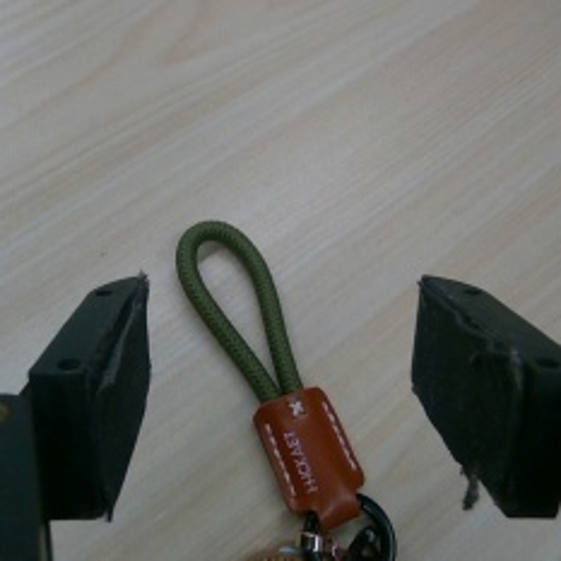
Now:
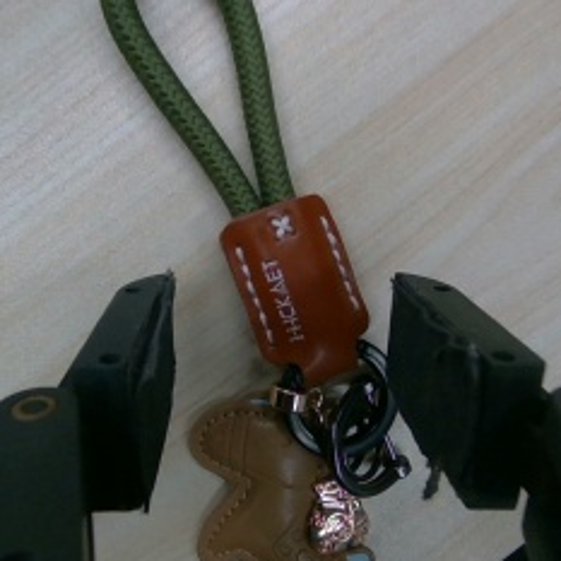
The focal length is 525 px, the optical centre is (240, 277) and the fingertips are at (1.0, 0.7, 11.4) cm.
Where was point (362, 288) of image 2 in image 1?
[356, 453]
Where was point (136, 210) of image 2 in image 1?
[192, 401]
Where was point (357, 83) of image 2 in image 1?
[339, 315]
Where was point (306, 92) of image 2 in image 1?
[306, 322]
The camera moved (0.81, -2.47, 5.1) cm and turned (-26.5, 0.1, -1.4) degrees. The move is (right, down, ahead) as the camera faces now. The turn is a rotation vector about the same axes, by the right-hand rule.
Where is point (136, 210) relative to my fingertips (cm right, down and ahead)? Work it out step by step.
In image 1: (192, 401)
Lens distortion: small
Corrected for the turn = (192, 401) rotated by (26.5, -0.1, 1.4) degrees = (191, 153)
Disparity in y = 153 - 210 = -57 px
Pixels from centre = 153 - 277 = -124 px
Depth = (focal length · move down - pixels from centre · move ahead) / disparity = (525 · (-2.47) - (-124) · 5.1) / (-57) = (-1296.75 - (-632.4)) / (-57) = -664.35 / (-57) = 11.7 cm
Right of the camera = (x - centre x) · depth / focal length = (136 - 240) · 11.7 / 525 = -2.3 cm
Down from the camera = (y - centre y) · depth / focal length = (210 - 277) · 11.7 / 525 = -1.5 cm
From the fingertips = (right, down, depth) - fingertips = (-2.3, -1.5, 11.7) - (1.0, 0.7, 11.4) = (-3.3, -2.2, 0.3) cm
Between the fingers? no
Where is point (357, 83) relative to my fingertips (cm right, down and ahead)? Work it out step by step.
In image 1: (339, 315)
Lens distortion: small
Corrected for the turn = (339, 315) rotated by (26.5, -0.1, 1.4) degrees = (348, 64)
Disparity in y = 64 - 83 = -19 px
Pixels from centre = 64 - 277 = -213 px
Depth = (focal length · move down - pixels from centre · move ahead) / disparity = (525 · (-2.47) - (-213) · 5.1) / (-19) = (-1296.75 - (-1086.3)) / (-19) = -210.45 / (-19) = 11.1 cm
Right of the camera = (x - centre x) · depth / focal length = (357 - 240) · 11.1 / 525 = 2.5 cm
Down from the camera = (y - centre y) · depth / focal length = (83 - 277) · 11.1 / 525 = -4.1 cm
From the fingertips = (right, down, depth) - fingertips = (2.5, -4.1, 11.1) - (1.0, 0.7, 11.4) = (1.5, -4.8, -0.3) cm
Between the fingers? no
